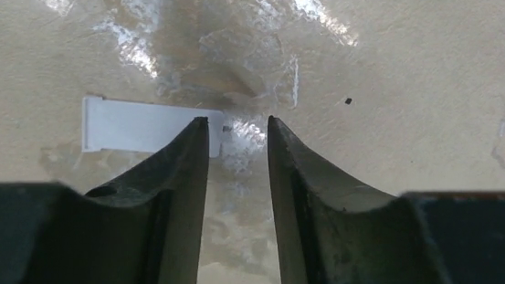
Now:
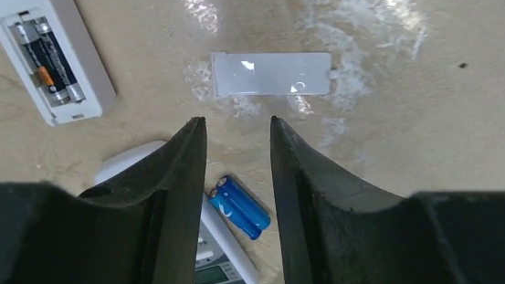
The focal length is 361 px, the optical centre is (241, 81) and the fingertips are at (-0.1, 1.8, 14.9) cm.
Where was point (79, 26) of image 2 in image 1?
out of view
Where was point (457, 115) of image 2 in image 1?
[358, 152]
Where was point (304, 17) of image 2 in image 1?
[166, 81]
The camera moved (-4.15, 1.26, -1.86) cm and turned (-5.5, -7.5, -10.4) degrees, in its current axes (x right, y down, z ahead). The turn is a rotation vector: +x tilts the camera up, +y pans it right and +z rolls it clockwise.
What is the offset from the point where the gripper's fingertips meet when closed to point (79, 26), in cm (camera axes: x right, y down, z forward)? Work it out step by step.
In image 1: out of view, so can't triangulate
Estimated depth ~ 17.9 cm
Right of the camera = (x - centre x) * depth / focal length = (79 - 241) * 17.9 / 361 = -8.0 cm
Down from the camera = (y - centre y) * depth / focal length = (26 - 81) * 17.9 / 361 = -2.7 cm
Offset = (right, down, depth) - fingertips = (-8.0, -2.7, 17.9) - (-0.1, 1.8, 14.9) = (-7.9, -4.5, 3.0) cm
Is that point where the fingertips would close? no
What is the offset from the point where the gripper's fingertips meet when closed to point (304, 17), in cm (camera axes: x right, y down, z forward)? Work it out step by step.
In image 1: (166, 81)
Lens distortion: small
With the camera's turn undone = (166, 81) rotated by (5.5, 7.5, 10.4) degrees = (218, 38)
Disparity in x = 218 - 304 = -86 px
Pixels from centre = 218 - 241 = -23 px
Depth = (focal length * move right - pixels from centre * move ahead) / disparity = (361 * (-4.15) - (-23) * (-1.86)) / (-86) = (-1498.15 - 42.78) / (-86) = -1540.93 / (-86) = 17.9 cm
Right of the camera = (x - centre x) * depth / focal length = (304 - 241) * 17.9 / 361 = 3.1 cm
Down from the camera = (y - centre y) * depth / focal length = (17 - 81) * 17.9 / 361 = -3.2 cm
Offset = (right, down, depth) - fingertips = (3.1, -3.2, 17.9) - (-0.1, 1.8, 14.9) = (3.2, -5.0, 3.0) cm
Is that point where the fingertips would close? no
